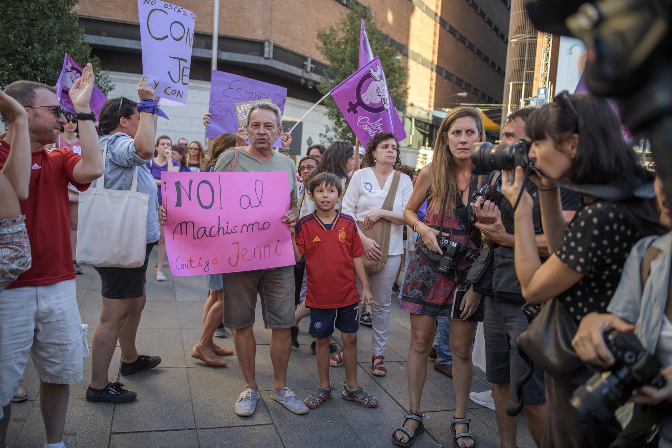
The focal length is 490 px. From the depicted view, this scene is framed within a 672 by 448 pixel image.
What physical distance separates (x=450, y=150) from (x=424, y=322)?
1208 millimetres

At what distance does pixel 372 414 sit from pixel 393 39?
92.7 ft

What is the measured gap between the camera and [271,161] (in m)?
3.72

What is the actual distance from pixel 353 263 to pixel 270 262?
67 centimetres

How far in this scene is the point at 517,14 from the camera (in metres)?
24.9

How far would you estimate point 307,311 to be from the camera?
479 cm

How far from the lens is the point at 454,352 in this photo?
10.7ft

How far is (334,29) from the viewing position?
21359 mm

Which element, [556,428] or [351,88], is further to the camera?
[351,88]

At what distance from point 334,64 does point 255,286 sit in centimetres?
1796

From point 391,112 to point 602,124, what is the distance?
15.5ft

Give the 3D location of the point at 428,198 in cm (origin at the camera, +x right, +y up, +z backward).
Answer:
(69, 19, -366)

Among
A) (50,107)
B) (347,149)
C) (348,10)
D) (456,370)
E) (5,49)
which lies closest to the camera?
(50,107)

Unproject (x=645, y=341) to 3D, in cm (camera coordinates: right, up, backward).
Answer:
(90, -34, -143)

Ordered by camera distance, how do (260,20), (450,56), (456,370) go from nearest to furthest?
(456,370), (260,20), (450,56)

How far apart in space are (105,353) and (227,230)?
1.22 m

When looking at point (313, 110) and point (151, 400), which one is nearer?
point (151, 400)

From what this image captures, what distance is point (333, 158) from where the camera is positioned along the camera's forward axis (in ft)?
17.4

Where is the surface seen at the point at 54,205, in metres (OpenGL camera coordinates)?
(-1.50, 0.10, -2.61)

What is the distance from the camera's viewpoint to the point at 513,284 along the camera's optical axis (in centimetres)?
268

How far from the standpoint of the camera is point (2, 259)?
2133mm

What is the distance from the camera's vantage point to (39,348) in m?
2.55
